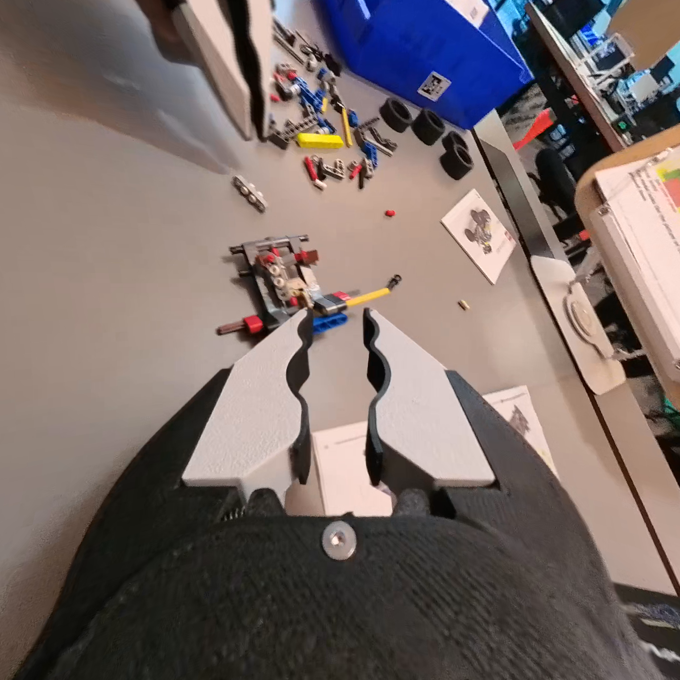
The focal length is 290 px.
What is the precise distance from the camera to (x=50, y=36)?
18.0 cm

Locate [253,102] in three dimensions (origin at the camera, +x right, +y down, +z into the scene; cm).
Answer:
(-5.7, -15.7, 19.0)

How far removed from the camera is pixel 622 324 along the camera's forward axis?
4.683 feet

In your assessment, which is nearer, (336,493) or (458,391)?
(458,391)

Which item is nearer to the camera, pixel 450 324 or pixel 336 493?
pixel 336 493

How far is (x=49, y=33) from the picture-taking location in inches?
7.11

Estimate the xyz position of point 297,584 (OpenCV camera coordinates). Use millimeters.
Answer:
(-7, 37, 45)

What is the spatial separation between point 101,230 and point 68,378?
0.272 ft

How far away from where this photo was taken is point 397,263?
11.23 inches

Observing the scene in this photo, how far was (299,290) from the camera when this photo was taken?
0.196 meters

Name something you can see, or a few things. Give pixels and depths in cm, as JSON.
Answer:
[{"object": "blue bin", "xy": [423, 45], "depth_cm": 35.6}]

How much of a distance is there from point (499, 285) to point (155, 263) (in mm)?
378

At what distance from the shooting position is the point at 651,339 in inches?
12.63

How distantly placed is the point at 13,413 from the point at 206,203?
0.153 metres

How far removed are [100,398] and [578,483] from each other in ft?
1.406

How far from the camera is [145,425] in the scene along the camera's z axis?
0.141 metres

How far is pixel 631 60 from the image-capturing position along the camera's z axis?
1305 mm

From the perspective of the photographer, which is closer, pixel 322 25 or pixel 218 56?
pixel 218 56
